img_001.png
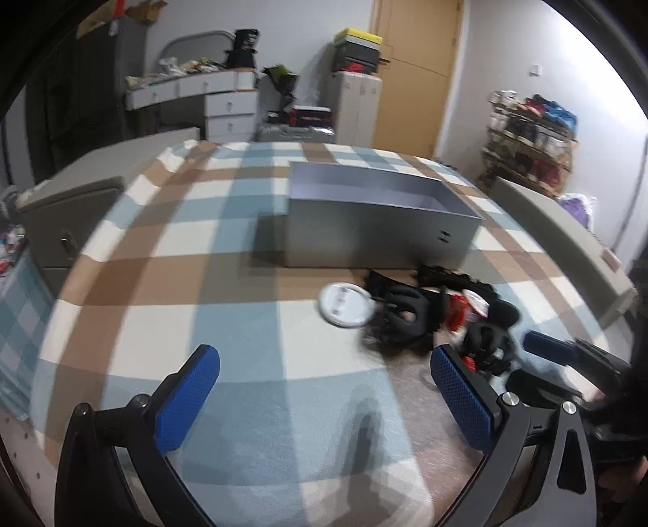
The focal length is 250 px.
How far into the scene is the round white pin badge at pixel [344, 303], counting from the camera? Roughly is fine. 19 cm
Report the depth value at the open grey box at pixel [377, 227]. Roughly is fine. 19 cm
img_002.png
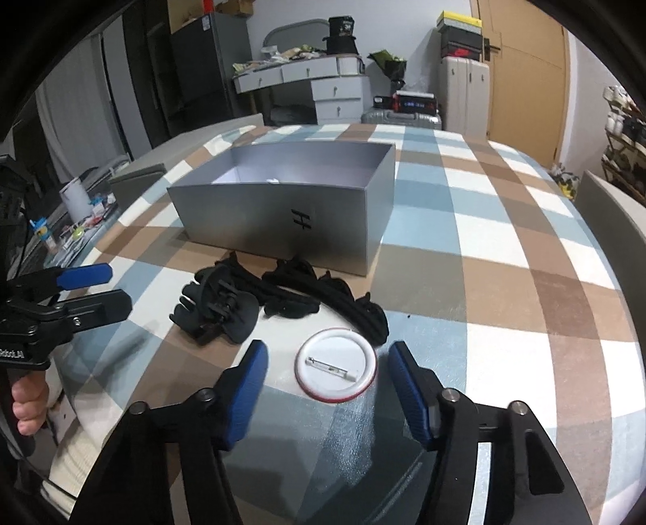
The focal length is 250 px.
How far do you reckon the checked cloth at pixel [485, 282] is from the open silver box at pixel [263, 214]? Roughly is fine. 16 cm
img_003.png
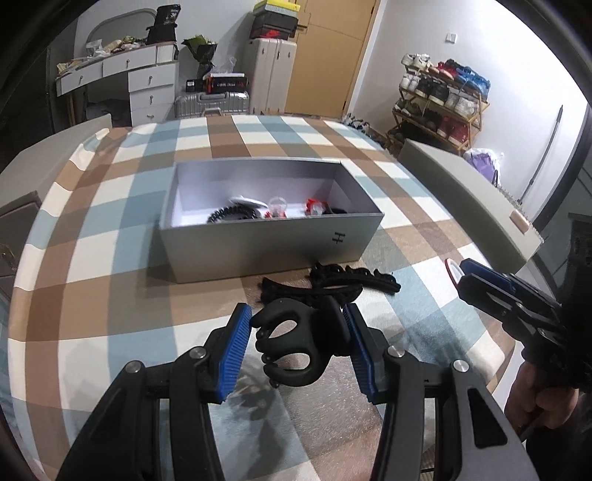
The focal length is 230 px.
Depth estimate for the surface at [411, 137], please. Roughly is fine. 140 cm
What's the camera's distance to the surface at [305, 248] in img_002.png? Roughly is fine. 17 cm
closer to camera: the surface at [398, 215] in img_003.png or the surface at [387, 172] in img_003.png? The surface at [398, 215] in img_003.png
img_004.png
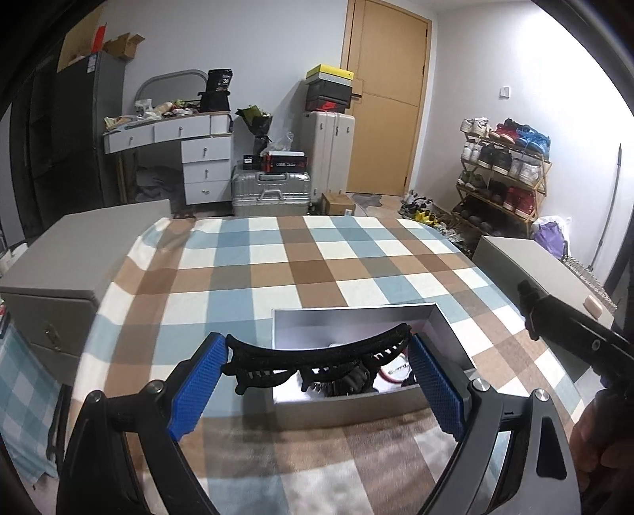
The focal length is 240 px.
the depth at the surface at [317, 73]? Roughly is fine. 129 cm
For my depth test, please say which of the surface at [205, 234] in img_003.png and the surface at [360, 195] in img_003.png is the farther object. The surface at [360, 195] in img_003.png
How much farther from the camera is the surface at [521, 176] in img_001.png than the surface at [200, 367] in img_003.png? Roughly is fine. 102 cm
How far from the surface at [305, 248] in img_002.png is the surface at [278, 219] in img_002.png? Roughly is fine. 3 cm
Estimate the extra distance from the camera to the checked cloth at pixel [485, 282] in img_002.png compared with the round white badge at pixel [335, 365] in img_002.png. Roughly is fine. 3 cm
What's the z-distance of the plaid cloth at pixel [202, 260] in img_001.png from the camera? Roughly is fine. 21 cm
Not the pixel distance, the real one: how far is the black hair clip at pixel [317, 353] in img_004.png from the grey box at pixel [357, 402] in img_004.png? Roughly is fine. 8 cm
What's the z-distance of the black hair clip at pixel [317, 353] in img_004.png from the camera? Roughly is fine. 11 cm
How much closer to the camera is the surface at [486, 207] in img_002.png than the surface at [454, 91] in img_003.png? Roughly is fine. 69 cm
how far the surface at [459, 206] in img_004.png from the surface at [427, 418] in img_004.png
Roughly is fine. 180 cm
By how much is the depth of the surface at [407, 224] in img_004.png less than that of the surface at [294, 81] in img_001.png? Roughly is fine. 79 cm
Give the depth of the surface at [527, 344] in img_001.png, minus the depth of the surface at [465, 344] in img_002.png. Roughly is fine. 3 cm
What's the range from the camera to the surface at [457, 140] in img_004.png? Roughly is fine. 167 cm
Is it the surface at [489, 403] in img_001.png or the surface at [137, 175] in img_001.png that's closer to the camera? The surface at [489, 403] in img_001.png
